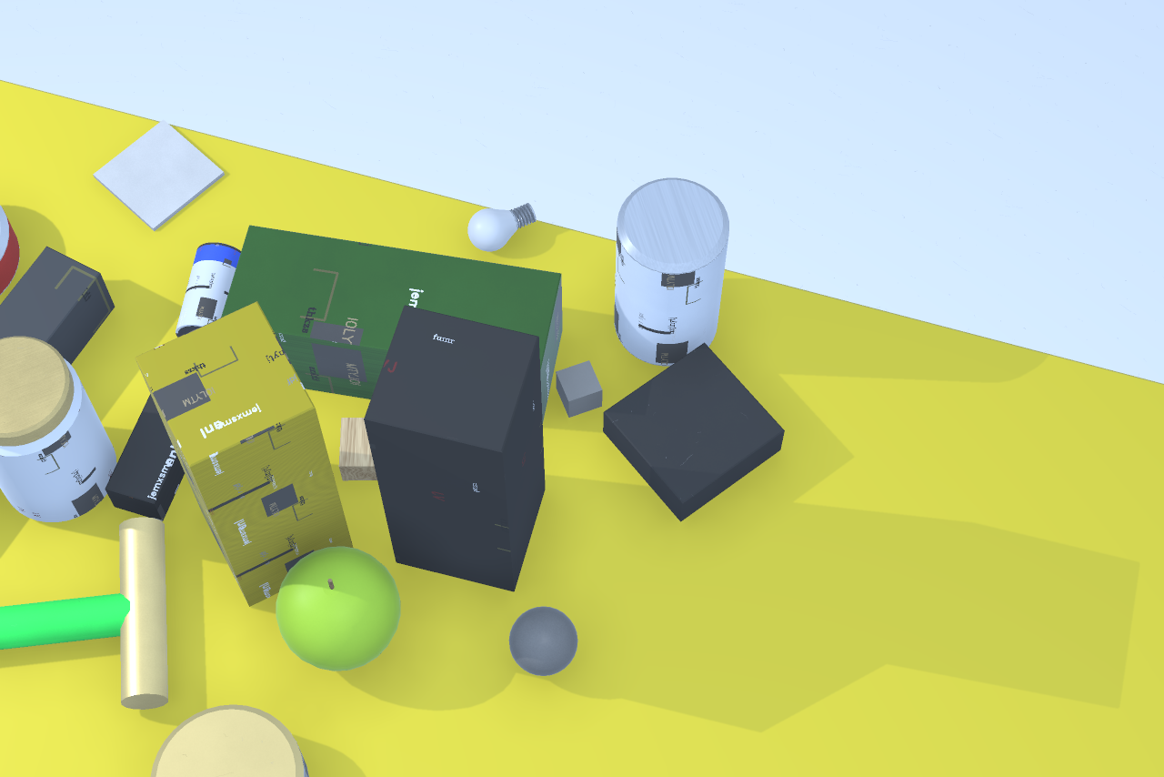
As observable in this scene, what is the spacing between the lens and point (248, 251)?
1.18 m

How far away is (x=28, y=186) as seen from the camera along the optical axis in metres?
1.28

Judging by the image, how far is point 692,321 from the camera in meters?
1.17

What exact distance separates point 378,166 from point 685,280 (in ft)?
4.41

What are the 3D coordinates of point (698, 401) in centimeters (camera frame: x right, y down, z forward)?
(7.1, 0.8, 117.6)

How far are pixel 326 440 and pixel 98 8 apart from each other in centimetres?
151.0

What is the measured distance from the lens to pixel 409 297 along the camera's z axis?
1160 mm

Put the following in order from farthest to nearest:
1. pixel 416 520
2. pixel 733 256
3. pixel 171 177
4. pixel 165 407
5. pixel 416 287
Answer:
pixel 733 256 → pixel 171 177 → pixel 416 287 → pixel 416 520 → pixel 165 407

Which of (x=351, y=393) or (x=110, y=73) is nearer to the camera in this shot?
(x=351, y=393)

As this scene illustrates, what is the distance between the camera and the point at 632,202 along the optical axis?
1.13 meters

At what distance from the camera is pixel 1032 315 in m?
2.31

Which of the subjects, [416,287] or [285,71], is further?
[285,71]

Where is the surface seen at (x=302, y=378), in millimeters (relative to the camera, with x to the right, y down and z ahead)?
(-174, -7, 1199)

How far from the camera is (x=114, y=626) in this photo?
3.668 feet

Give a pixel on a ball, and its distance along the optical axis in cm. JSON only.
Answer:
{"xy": [543, 640], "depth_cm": 109.5}

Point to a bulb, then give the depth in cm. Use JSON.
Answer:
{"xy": [497, 226], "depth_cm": 123.8}

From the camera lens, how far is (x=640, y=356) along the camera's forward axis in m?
1.21

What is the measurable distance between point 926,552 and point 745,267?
1.21 m

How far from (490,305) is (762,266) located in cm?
122.3
